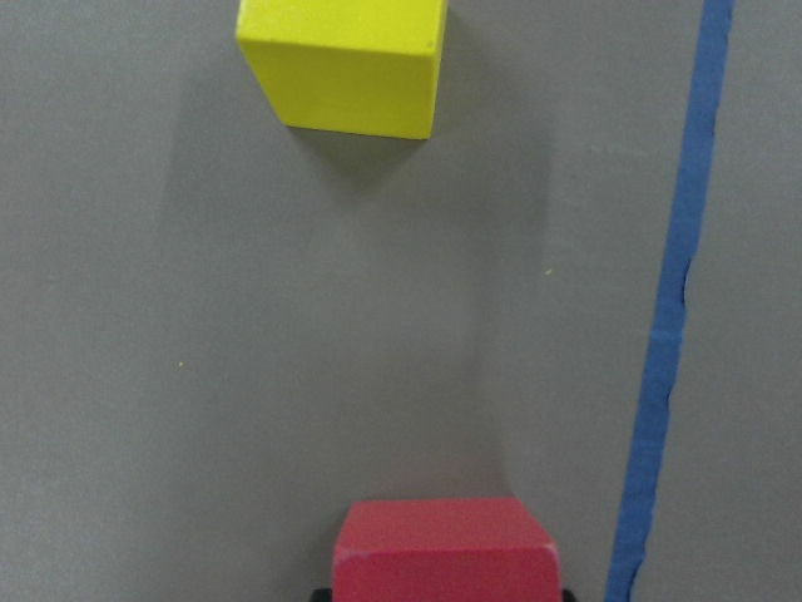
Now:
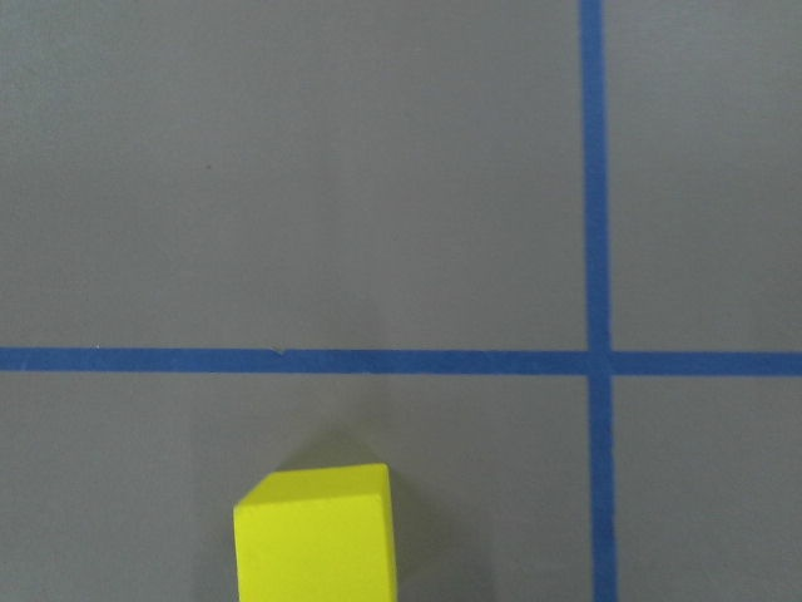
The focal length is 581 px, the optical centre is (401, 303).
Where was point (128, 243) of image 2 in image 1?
out of view
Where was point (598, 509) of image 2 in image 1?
[698, 106]
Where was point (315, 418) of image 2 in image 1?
out of view
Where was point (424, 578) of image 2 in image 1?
[465, 147]
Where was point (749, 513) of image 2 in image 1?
out of view
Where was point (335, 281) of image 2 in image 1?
out of view
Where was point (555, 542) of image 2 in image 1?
[638, 134]
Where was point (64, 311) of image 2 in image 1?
out of view
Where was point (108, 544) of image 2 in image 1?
[94, 44]
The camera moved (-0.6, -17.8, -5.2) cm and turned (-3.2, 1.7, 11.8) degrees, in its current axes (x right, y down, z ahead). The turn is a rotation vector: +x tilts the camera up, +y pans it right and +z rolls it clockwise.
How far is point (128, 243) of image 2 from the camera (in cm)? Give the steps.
Same point in image 1: out of view, so can't triangulate
Estimated depth ≈ 24.9 cm
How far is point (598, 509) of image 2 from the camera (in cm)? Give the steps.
Same point in image 1: (698, 106)
Lens distortion: small
Corrected for the turn = (698, 106) rotated by (3.2, -1.7, -11.8) degrees = (633, 16)
Disparity in y = 16 - 509 = -493 px
Pixels from centre = 16 - 303 = -287 px
Depth = (focal length · move down - pixels from centre · move ahead) / disparity = (581 · (-17.8) - (-287) · (-5.2)) / (-493) = (-10341.8 - 1492.4) / (-493) = -11834.2 / (-493) = 24.0 cm
